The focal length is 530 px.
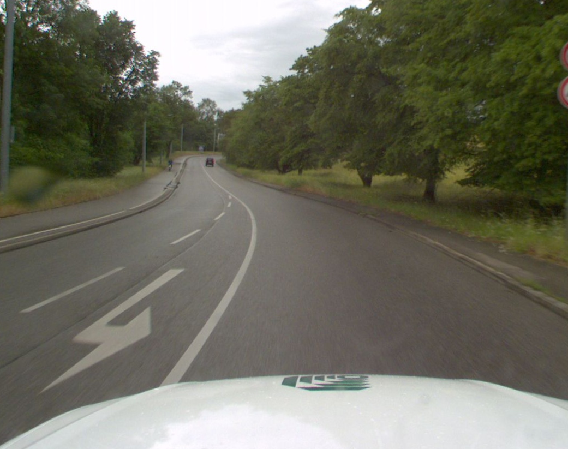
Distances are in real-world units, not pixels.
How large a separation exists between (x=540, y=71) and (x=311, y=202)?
15499mm

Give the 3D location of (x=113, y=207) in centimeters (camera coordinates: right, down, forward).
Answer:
(-706, -79, 2285)

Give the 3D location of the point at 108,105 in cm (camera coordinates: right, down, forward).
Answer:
(-1423, -980, 4399)

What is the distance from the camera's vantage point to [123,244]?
12.5m

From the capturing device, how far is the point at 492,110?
1260 cm

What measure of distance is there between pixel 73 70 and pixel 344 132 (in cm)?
2047

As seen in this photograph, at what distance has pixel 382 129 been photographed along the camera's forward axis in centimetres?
2652

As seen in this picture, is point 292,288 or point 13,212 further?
point 13,212

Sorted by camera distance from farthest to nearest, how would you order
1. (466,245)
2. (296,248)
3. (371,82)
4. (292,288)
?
(371,82)
(296,248)
(466,245)
(292,288)

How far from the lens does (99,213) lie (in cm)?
1994

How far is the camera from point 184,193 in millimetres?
36153

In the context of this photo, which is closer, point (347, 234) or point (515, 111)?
point (515, 111)

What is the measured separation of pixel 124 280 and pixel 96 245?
4.68 meters

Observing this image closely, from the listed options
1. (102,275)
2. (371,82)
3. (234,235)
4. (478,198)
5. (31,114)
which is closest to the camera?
(102,275)

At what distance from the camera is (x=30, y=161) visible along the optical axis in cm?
3092

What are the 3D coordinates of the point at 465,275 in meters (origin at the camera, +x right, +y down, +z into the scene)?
(2.76, 0.74, 7.89)

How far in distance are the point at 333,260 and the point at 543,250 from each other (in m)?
3.64

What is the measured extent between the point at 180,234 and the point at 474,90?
29.0 ft

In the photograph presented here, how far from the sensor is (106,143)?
152ft

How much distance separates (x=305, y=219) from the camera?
1757cm

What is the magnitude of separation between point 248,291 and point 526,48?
351 inches

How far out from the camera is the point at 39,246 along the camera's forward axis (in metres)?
12.6

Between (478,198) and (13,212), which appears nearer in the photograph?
(13,212)
